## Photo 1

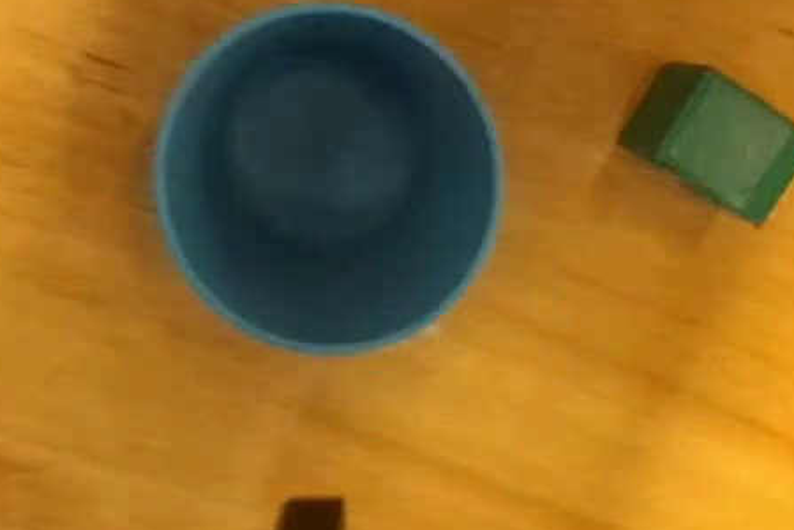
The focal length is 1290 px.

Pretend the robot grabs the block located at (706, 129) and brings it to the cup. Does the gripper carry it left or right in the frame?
left
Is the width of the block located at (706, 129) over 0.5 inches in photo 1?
yep
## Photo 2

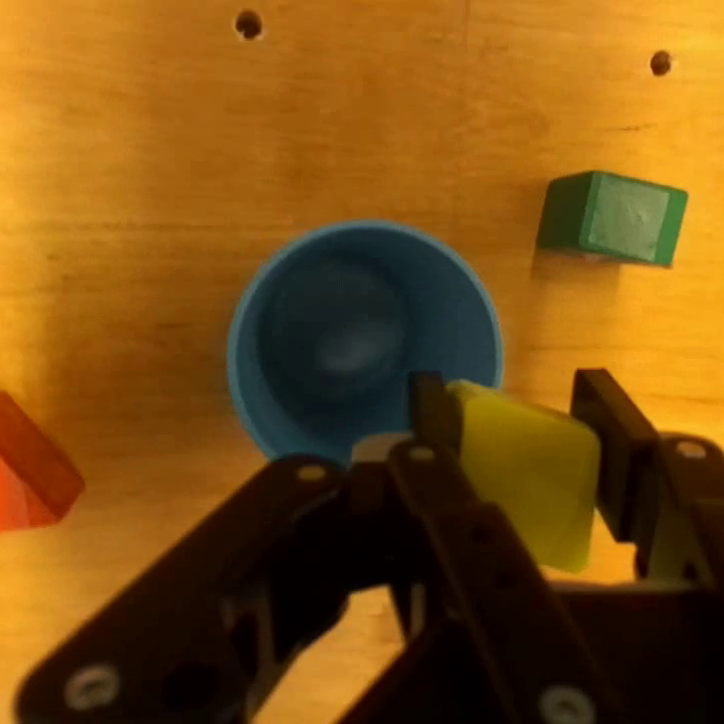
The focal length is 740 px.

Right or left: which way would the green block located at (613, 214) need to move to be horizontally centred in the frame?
left
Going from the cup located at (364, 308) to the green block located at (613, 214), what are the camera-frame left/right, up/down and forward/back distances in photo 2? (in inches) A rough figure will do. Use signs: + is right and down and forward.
(+4, -1, -1)
